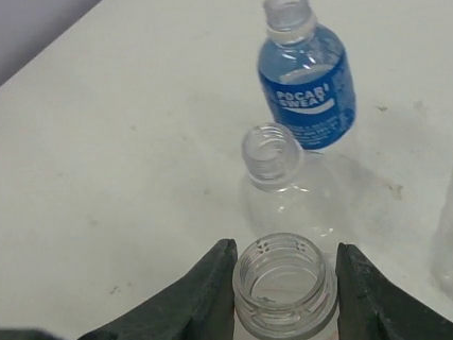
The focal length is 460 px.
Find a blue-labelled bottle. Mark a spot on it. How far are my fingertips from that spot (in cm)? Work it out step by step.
Where the fingertips would meet: at (286, 250), depth ≈ 14.9 cm
Blue-labelled bottle: at (303, 66), depth ≈ 29.4 cm
Ahead = object depth − fingertip depth = 29.4 − 14.9 = 14.5 cm
Right of the fingertips ≈ 0.8 cm
Down from the fingertips ≈ -9.9 cm
Total distance = √(ahead² + right² + down²) = √(14.5² + 0.8² + (-9.9)²) = 17.6 cm
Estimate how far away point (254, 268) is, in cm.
13.2
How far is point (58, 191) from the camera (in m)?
0.514
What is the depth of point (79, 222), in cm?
48.9
